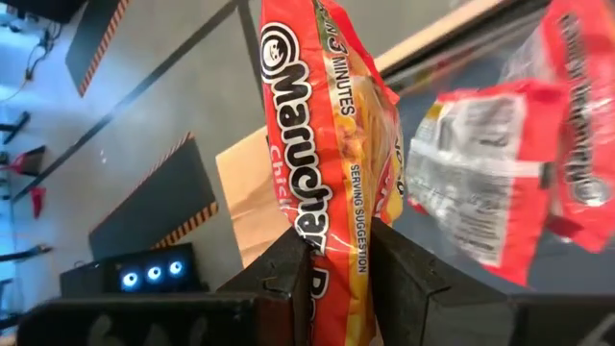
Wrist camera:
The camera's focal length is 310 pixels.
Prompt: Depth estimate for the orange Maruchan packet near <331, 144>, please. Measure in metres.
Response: 0.081 metres

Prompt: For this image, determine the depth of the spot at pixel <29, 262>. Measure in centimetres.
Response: 291.9 centimetres

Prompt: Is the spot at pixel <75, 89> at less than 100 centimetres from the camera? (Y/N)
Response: N

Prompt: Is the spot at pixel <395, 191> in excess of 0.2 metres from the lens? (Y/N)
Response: N

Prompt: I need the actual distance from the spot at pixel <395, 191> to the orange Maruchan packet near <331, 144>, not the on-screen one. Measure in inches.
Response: 1.9 inches

